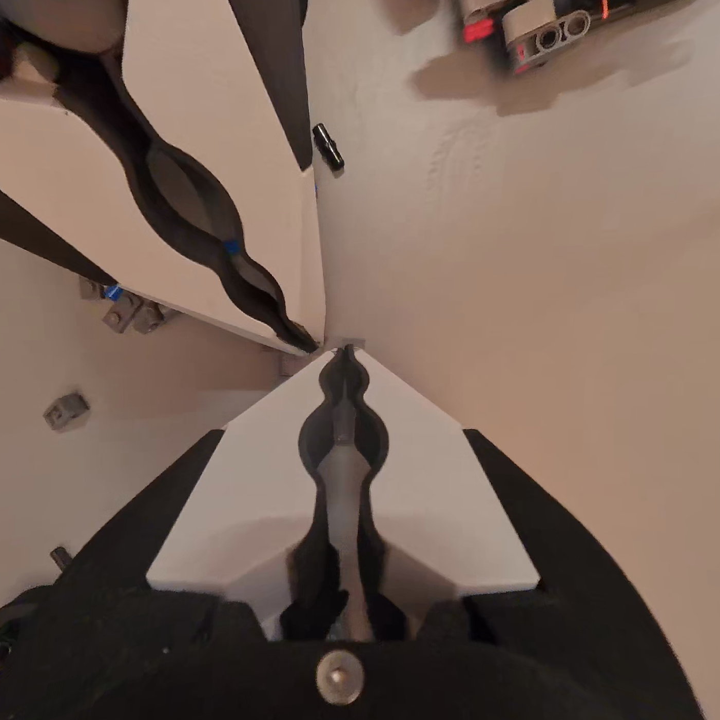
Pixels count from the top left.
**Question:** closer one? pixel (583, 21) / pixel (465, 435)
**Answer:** Pixel (465, 435).

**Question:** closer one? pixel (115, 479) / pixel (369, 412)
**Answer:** Pixel (369, 412).

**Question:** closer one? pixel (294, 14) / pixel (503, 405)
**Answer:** Pixel (294, 14).

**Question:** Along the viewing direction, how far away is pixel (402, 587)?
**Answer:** 0.068 m.

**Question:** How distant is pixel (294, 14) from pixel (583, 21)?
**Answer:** 0.108 m.

